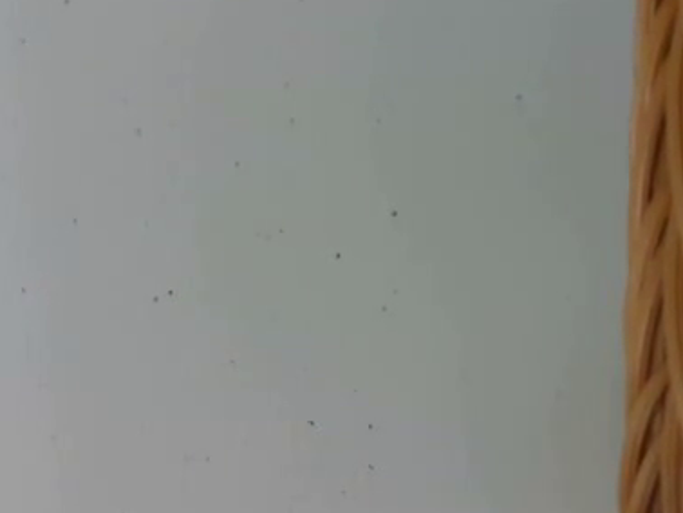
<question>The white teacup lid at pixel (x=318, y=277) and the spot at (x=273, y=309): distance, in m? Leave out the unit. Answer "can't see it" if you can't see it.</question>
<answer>can't see it</answer>
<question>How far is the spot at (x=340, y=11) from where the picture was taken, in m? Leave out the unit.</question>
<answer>0.225</answer>
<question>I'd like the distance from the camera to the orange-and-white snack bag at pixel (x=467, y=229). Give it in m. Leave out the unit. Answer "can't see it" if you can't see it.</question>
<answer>can't see it</answer>
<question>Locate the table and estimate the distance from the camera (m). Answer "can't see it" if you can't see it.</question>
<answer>(x=183, y=277), 0.209m</answer>
